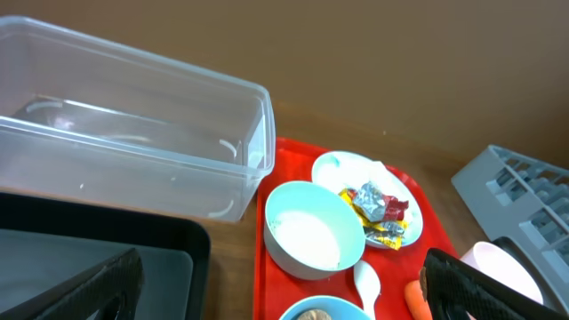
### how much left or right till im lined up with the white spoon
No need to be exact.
Relative to the jaws, the side-to-side position of the white spoon is 10 cm right.

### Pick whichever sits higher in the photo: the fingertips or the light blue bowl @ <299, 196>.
In the photo, the light blue bowl @ <299, 196> appears higher than the fingertips.

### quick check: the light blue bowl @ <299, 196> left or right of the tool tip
With respect to the fingers, the light blue bowl @ <299, 196> is located on the right.

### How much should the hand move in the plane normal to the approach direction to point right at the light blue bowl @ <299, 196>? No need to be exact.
The in-plane displacement from the gripper axis to the light blue bowl @ <299, 196> amounts to 2 cm right and 13 cm down.

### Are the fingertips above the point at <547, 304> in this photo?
Yes.

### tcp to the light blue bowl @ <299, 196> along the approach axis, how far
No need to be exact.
Projected onto the approach axis, the distance from the fingertips to the light blue bowl @ <299, 196> comes to 24 cm.

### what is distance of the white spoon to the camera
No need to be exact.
From the lens, the white spoon is about 33 cm away.

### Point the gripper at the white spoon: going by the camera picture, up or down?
Per the wrist feed, pointing the jaws at the white spoon needs a move down.

